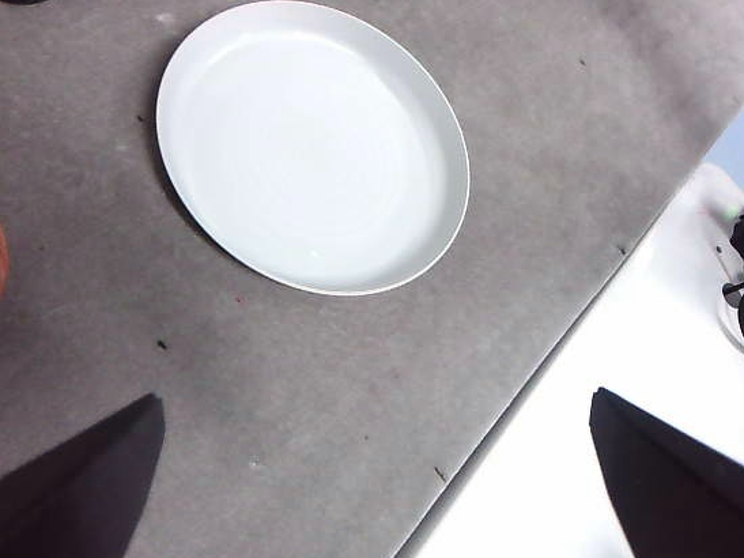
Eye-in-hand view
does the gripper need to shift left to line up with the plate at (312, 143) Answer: yes
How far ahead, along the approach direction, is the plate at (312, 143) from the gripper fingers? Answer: Estimated 260mm.
